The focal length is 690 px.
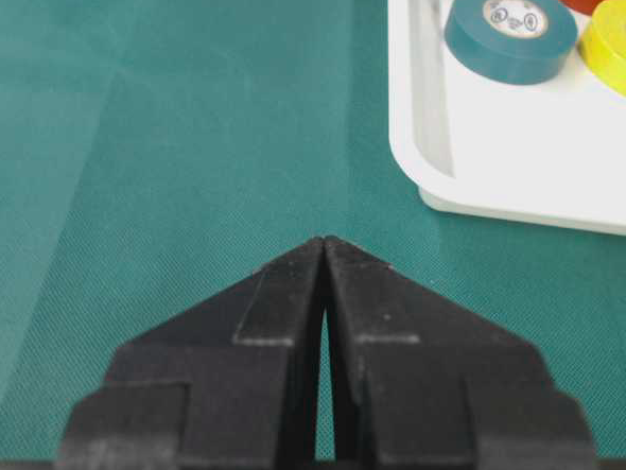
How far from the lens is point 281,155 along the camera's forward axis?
31.3 centimetres

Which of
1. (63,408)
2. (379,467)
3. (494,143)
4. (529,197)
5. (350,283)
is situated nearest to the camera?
(379,467)

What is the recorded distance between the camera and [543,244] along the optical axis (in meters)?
0.292

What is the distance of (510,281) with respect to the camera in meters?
0.279

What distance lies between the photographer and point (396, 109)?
291 mm

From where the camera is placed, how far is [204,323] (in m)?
0.071

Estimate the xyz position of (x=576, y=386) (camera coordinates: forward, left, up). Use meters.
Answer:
(0.254, -0.098, -0.056)

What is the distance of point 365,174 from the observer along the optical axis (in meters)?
0.310

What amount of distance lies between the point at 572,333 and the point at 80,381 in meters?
0.185

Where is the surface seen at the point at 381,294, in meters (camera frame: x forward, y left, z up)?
(0.078, -0.008, -0.007)

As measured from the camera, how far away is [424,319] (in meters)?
0.070

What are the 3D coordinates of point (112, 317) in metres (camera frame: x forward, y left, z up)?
(0.258, 0.075, -0.031)

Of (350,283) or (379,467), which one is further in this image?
(350,283)

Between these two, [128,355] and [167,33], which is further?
[167,33]

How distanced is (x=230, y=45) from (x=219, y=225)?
0.116 m

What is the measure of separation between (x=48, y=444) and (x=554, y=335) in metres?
0.188

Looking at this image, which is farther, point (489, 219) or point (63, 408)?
point (489, 219)

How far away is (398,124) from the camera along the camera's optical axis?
28.6 cm

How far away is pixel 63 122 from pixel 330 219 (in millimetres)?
133

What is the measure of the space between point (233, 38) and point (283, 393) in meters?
0.326

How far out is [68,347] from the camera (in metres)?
0.251

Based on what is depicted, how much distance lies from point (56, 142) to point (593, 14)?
10.83 inches

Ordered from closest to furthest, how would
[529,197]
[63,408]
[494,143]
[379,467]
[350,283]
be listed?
[379,467]
[350,283]
[63,408]
[529,197]
[494,143]
